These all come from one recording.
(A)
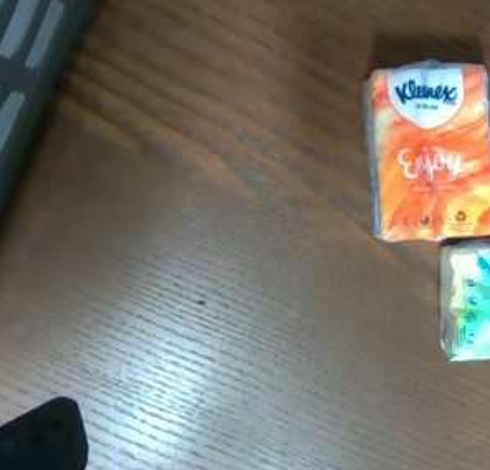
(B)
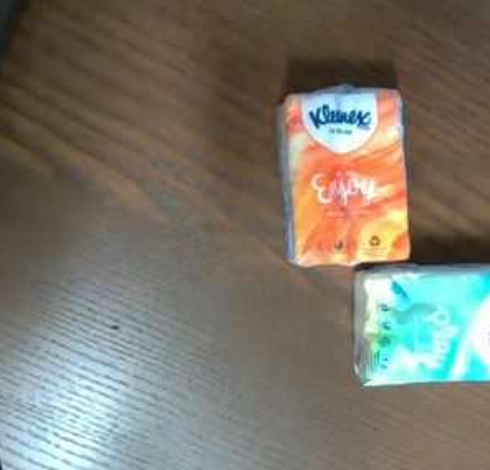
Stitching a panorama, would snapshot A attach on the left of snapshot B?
Yes.
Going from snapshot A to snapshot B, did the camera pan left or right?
Right.
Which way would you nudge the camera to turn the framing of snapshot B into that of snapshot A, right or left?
Left.
